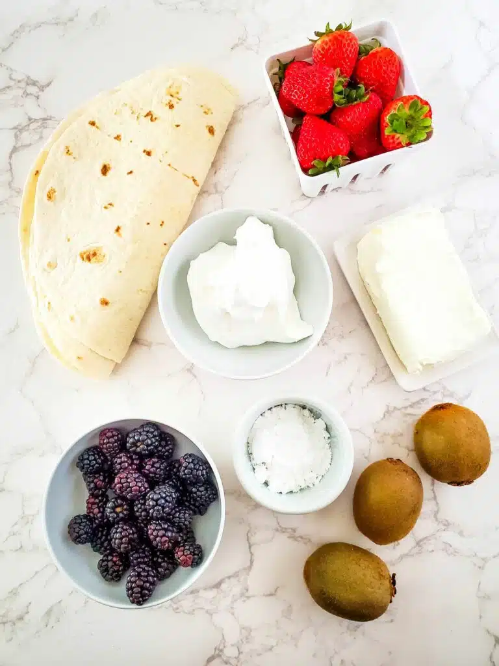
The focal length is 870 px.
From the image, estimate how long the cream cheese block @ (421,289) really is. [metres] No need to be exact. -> approx. 0.11m
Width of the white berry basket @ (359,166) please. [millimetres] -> approx. 112mm
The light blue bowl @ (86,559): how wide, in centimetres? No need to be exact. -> approx. 13cm
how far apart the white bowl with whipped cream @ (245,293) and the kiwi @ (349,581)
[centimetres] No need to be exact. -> approx. 20cm
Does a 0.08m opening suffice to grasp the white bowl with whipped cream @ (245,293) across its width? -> no
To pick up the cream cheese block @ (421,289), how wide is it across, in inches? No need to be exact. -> approx. 3in
